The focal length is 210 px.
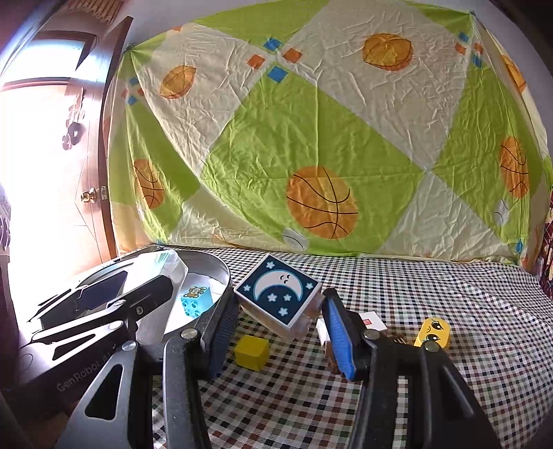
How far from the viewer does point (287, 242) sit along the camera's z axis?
0.51 metres

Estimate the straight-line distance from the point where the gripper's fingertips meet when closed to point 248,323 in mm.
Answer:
168

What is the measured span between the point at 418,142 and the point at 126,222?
2.962 ft

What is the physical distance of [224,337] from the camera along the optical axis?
8.3 cm

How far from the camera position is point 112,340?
0.06 m

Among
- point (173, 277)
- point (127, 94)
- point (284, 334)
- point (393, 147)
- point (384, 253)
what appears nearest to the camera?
point (284, 334)

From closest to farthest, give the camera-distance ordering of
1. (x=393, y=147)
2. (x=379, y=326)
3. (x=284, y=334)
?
(x=284, y=334), (x=379, y=326), (x=393, y=147)

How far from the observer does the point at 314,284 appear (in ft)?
0.36

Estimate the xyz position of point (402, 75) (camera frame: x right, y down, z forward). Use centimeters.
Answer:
(26.9, -35.4, 30.2)

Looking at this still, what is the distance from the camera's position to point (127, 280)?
14.4 centimetres

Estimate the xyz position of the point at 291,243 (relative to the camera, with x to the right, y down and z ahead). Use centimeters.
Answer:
(3.0, 1.3, 50.9)

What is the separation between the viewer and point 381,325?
0.21 meters

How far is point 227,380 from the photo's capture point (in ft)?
0.57

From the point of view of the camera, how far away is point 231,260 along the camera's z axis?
492 mm

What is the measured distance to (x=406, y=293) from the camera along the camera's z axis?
1.013 ft

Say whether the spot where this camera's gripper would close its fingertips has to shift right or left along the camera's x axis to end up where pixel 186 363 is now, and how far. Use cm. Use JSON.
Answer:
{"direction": "left", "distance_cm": 3.1}

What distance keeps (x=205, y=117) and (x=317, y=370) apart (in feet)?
1.82

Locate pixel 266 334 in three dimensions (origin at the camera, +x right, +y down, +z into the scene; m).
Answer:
(-0.016, 0.122, 0.249)

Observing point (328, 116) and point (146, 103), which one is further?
point (146, 103)

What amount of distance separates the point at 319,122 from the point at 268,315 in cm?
41.0

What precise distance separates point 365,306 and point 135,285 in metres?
0.30

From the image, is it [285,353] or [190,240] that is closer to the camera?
[285,353]

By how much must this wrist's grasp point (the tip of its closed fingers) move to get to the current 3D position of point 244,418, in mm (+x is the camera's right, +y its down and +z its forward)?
(-30, 118, 2)

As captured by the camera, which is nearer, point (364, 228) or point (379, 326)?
point (379, 326)

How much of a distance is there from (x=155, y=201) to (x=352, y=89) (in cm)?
60.1

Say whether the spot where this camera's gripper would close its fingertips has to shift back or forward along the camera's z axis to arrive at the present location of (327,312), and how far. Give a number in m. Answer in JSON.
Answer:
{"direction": "back", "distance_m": 0.026}

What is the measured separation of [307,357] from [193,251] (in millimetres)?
266
